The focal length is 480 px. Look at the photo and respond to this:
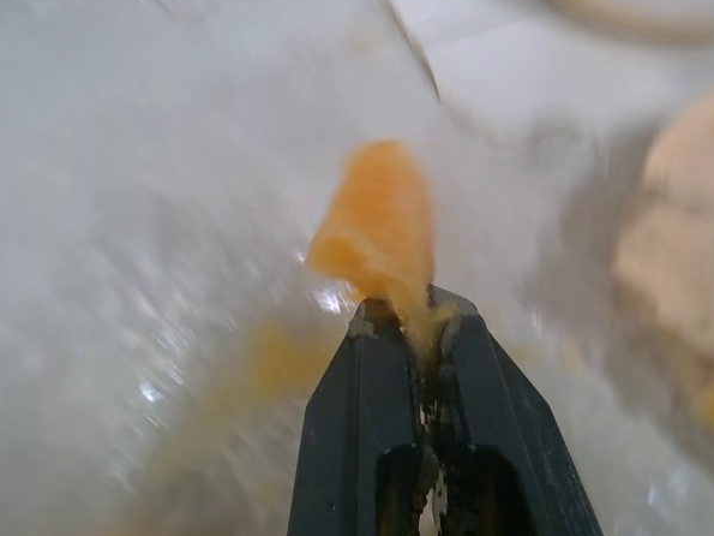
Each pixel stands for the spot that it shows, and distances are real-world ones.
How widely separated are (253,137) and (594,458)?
5.54 inches

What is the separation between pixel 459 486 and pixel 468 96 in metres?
0.158

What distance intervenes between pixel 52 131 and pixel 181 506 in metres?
0.128

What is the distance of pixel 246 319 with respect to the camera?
0.128 m

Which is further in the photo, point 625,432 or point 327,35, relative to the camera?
point 327,35

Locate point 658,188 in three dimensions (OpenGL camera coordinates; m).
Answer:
(0.095, 0.025, -0.147)

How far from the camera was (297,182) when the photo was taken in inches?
6.05

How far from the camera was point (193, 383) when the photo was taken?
4.67 inches

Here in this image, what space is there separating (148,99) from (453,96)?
0.373 feet

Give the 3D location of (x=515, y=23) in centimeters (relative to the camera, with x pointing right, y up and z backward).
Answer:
(7.4, 11.4, -21.7)

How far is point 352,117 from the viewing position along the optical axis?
0.566 feet

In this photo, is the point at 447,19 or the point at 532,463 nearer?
the point at 532,463

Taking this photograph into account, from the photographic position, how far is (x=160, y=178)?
0.150 metres

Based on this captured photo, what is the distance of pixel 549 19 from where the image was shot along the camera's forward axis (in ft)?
0.699

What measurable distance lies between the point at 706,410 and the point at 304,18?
0.202 metres

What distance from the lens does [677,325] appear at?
0.120m

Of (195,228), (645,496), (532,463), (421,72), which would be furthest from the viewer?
(421,72)

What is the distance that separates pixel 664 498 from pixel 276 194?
0.133 m

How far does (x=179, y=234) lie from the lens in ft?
0.457

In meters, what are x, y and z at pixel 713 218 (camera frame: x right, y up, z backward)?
(0.110, 0.015, -0.143)

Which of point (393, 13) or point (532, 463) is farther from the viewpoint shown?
point (393, 13)

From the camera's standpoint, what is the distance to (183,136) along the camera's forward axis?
161 millimetres

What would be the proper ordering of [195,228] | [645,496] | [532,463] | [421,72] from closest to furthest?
[532,463] → [645,496] → [195,228] → [421,72]
